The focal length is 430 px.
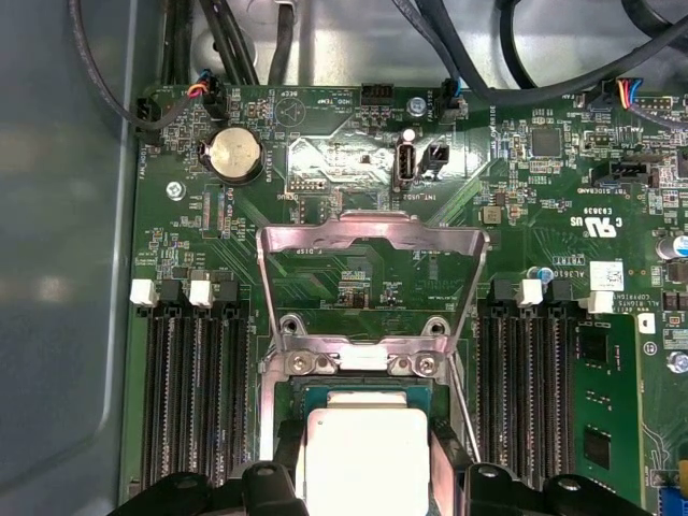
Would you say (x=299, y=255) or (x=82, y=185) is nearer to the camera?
(x=82, y=185)

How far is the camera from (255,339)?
6.34 inches

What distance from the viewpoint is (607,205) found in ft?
0.546

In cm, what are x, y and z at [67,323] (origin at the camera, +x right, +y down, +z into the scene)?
(-8.6, 1.9, 13.2)

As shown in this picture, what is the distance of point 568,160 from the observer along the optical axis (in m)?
0.168

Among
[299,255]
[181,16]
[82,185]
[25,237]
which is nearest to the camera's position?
[25,237]

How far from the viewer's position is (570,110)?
6.69 inches

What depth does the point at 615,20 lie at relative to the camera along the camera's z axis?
0.615 feet

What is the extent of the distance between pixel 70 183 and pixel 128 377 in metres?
0.073

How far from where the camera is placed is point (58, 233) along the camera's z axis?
0.417 ft

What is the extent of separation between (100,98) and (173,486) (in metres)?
0.128

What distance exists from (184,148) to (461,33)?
130mm

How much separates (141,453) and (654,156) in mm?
226

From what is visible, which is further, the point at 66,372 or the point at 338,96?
the point at 338,96

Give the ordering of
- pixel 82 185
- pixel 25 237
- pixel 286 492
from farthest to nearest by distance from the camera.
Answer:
pixel 82 185, pixel 25 237, pixel 286 492

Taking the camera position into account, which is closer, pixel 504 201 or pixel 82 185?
pixel 82 185

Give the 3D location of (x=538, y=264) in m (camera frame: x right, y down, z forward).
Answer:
(0.076, 0.001, 0.164)

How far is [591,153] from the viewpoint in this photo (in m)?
0.168

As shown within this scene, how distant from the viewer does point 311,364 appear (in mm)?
155

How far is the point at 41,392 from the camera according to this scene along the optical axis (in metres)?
0.120

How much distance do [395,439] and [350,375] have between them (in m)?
0.026

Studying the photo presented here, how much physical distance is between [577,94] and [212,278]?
6.42 inches

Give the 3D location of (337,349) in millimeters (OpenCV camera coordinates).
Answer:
(-2, 32, 156)
